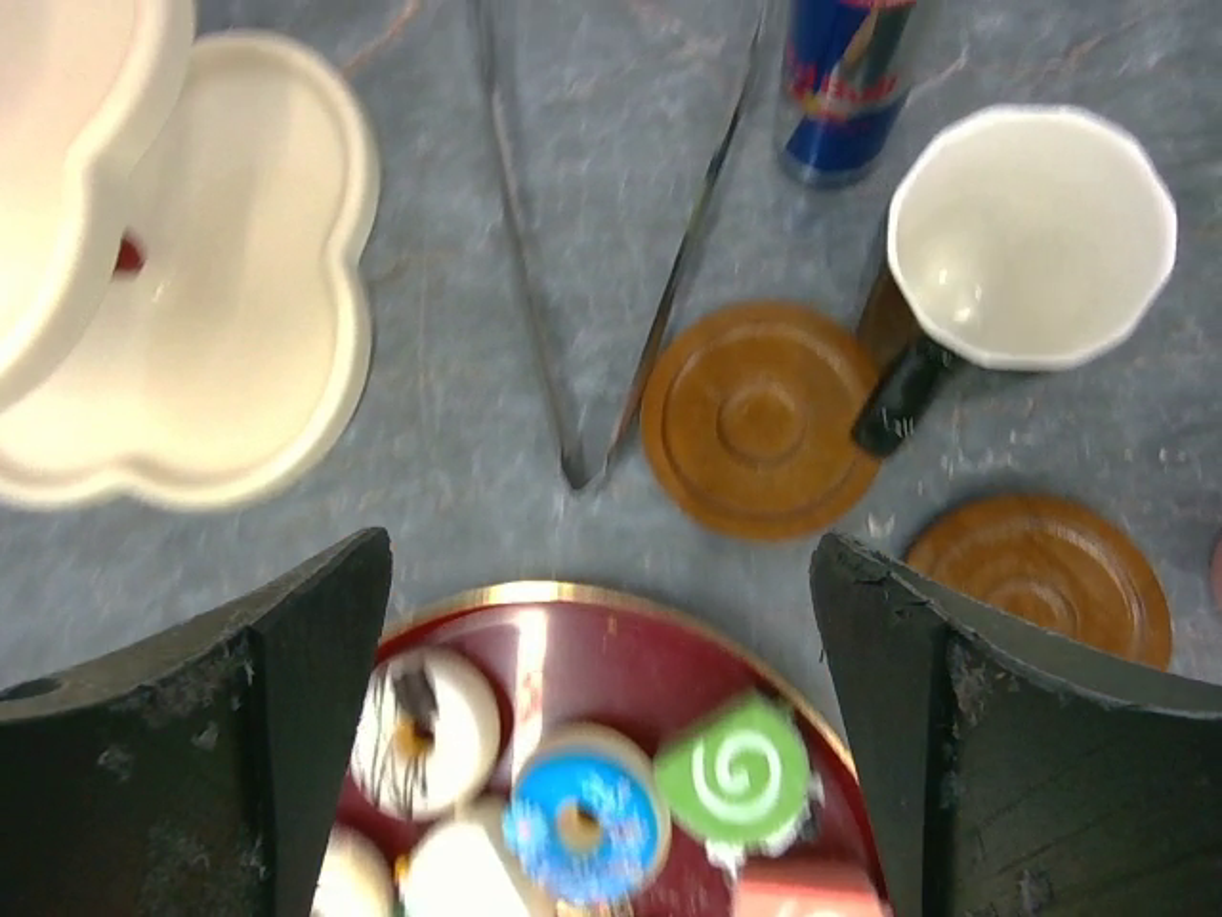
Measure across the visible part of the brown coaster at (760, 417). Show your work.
Real size ≈ 10.7 cm
Opposite edges: (752, 303), (766, 540)
Apparent size = √((766 - 752)² + (540 - 303)²) = 237 px
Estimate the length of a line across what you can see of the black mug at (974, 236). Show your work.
Real size ≈ 7.9 cm
Opposite edges: (930, 143), (1038, 370)
Apparent size = √((1038 - 930)² + (370 - 143)²) = 251 px
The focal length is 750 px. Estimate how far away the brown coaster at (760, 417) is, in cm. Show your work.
Distance = focal length × real size / apparent size = 750 × 10.7 / 237 = 33.9 cm
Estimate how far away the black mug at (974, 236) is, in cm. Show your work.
Distance = focal length × real size / apparent size = 750 × 7.9 / 251 = 23.6 cm
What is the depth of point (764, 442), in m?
0.337
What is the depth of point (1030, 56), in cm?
34.6
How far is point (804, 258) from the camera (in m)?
0.351
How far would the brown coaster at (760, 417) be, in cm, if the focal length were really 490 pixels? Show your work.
Distance = focal length × real size / apparent size = 490 × 10.7 / 237 = 22.1 cm
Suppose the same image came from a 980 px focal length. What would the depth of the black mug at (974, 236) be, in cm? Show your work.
Distance = focal length × real size / apparent size = 980 × 7.9 / 251 = 30.8 cm
